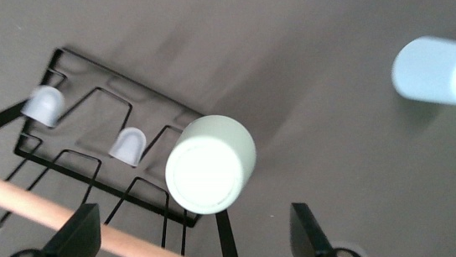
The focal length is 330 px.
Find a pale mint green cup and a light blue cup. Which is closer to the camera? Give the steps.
Pale mint green cup: pixel (209, 163), depth ≈ 22.5 cm
Light blue cup: pixel (437, 70), depth ≈ 33.8 cm
Comparison: 22.5 < 33.8
Closer to the camera: pale mint green cup
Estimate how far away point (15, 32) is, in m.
0.342
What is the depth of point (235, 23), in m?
0.366
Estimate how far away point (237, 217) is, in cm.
41.4
